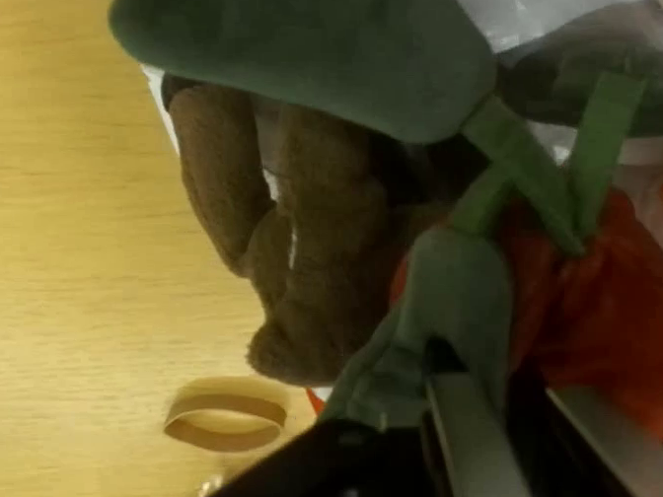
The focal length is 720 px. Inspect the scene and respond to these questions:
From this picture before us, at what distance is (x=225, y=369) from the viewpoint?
330 mm

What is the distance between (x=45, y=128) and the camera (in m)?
0.29

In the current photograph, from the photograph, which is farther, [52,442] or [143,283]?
[52,442]

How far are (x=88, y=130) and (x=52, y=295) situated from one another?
0.262 feet

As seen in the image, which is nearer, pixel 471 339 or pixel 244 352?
pixel 471 339

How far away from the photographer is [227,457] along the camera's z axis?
1.144 ft

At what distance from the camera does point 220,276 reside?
0.31 metres

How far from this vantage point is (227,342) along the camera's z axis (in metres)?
0.32

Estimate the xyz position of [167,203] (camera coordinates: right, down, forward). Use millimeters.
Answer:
(-67, -18, 298)

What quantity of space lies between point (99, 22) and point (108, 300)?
0.12 metres

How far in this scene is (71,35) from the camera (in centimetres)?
27.3

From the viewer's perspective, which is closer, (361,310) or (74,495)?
(361,310)

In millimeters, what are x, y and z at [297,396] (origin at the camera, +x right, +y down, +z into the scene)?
(-15, 68, 326)

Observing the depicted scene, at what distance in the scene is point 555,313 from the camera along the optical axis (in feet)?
0.49

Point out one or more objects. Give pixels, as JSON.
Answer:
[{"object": "leafy red plush", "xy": [610, 315]}, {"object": "brown plush", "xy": [333, 246]}]

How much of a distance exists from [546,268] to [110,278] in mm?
217

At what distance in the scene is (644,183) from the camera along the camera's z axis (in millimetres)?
259

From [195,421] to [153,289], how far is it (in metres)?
0.07
